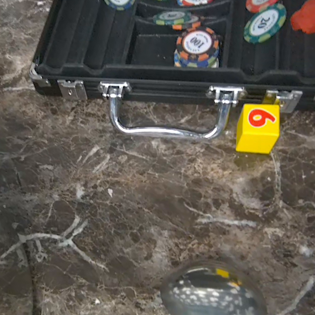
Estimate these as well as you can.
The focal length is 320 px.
From where the camera sits, does pixel [106, 304] lie nearer than pixel [302, 27]?
[A] Yes
[B] No
A
From where the camera sits, does pixel [265, 278] lie nearer than pixel [47, 89]?
[A] No
[B] Yes
B
From where the camera sits, does pixel [118, 99] lie nearer than pixel [53, 309]?
[A] Yes
[B] No
B
What's the depth to pixel [304, 301]?
[A] 10.1in
[B] 17.9in
A
How far are pixel [265, 278] and pixel [118, 99] from each other?
[A] 4.5in
[B] 7.5in
B
